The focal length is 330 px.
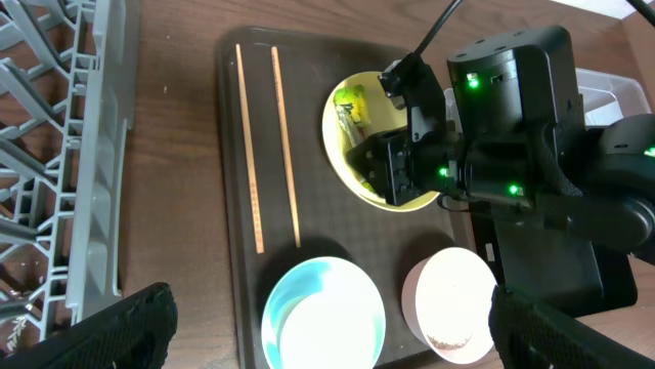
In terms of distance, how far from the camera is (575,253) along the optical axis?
0.537 meters

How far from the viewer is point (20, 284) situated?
26.5cm

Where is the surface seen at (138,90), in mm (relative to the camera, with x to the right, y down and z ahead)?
(-196, -98, 340)

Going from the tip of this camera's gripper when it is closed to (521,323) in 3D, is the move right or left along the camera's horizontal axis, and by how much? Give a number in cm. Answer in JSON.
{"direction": "right", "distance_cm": 4.9}

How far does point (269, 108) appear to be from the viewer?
1.265 feet

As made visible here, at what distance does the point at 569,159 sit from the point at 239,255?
0.285 m

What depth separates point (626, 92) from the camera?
0.536 meters

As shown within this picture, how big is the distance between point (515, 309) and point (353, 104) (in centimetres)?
36.6

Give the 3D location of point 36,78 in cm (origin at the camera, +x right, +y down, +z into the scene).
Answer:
(-27.0, -9.9, 30.3)

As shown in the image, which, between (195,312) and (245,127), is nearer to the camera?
(195,312)

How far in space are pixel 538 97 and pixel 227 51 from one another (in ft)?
1.061

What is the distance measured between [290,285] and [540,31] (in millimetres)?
262

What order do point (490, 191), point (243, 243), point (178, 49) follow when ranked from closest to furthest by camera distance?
point (490, 191) → point (243, 243) → point (178, 49)

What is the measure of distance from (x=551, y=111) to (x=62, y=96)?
0.399 m

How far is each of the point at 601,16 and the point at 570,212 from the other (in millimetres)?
852

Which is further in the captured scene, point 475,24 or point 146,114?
point 475,24

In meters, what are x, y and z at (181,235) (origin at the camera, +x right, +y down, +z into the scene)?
(-0.142, 0.047, 0.319)

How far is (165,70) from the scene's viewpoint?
356mm

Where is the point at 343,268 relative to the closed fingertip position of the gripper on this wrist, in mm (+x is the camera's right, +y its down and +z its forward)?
(15, 45, 225)

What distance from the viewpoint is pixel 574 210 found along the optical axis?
195mm

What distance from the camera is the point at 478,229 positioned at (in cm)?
45.2

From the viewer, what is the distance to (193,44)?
0.375m

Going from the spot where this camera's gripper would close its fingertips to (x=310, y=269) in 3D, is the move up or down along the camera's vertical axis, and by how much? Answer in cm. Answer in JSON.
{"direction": "down", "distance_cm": 4.3}

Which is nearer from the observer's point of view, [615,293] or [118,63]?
[118,63]

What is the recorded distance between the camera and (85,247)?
20.4cm

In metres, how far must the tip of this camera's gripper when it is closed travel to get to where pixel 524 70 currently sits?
0.178

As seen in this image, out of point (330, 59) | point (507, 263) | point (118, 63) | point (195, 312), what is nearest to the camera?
point (118, 63)
